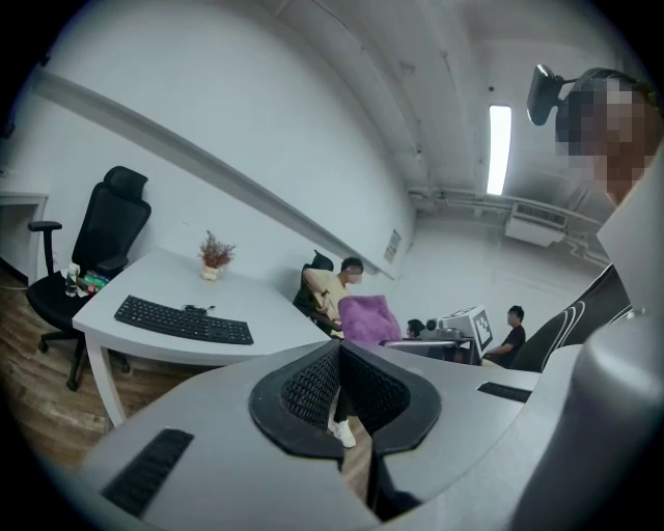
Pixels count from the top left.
How far is point [317, 142] beyond point [281, 143] as seen from the camera, in centimeters?
21 cm
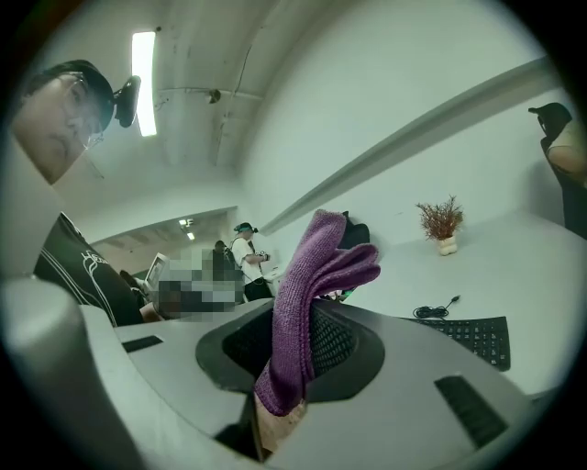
How far is point [175, 154] beyond point [286, 127] as seen from the camera, in centimeters?
55 cm
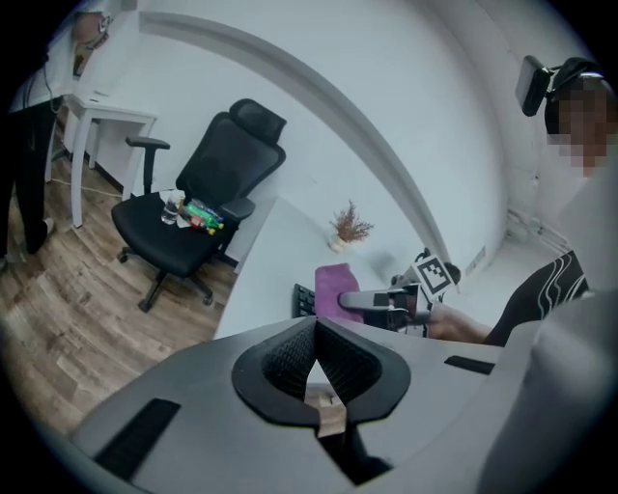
How far is point [314, 202] beyond point [270, 231] as seen from the camera, in centimeters?
58 cm
